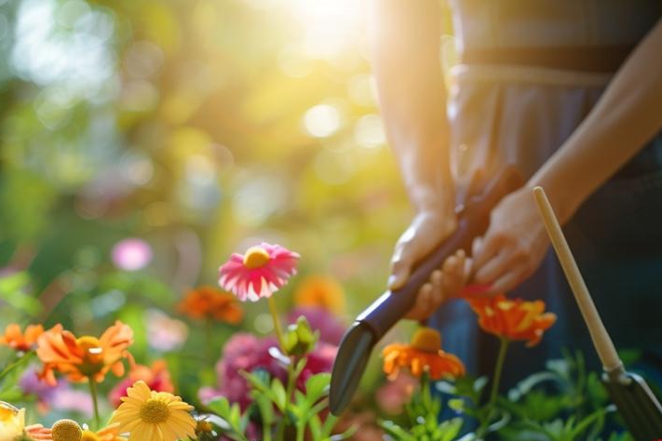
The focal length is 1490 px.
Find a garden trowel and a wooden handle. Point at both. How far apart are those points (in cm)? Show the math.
Garden trowel: at (613, 369), depth ≈ 134.4 cm
Wooden handle: at (576, 285), depth ≈ 123.8 cm
Gap across the image ≈ 8.8 cm
Depth gap = 134.4 − 123.8 = 10.6 cm
Distance = √(gap across the image² + depth gap²) = √(8.8² + 10.6²) = 13.8 cm
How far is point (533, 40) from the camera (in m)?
1.672
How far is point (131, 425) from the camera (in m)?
1.254
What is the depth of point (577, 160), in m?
1.465
